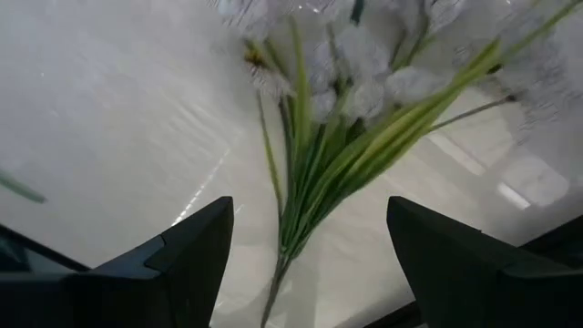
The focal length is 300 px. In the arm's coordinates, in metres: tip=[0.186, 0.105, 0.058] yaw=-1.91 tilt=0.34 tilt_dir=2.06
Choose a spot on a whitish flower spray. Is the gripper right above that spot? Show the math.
Whitish flower spray: at (365, 100)
Where the gripper would land: (334, 139)
Offset right in the image ≈ 0.013 m
Offset up in the image ≈ 0.021 m
Image right, in the arm's axes = (cos(yaw), sin(yaw)) = (cos(-1.91), sin(-1.91)) = (-0.333, -0.943)
Image up, in the arm's axes = (-sin(yaw), cos(yaw)) = (0.943, -0.333)
Move = offset right × image right + offset up × image up = 0.013 × (-0.333, -0.943) + 0.021 × (0.943, -0.333) = (0.015, -0.019) m
Target = tip + move = (0.186, 0.105) + (0.015, -0.019) = (0.201, 0.086) m
Length of the move = √(0.015² + (-0.019)²) = 0.024 m
Lined up (within 0.02 m)? 0.024 ≥ 0.02, so no
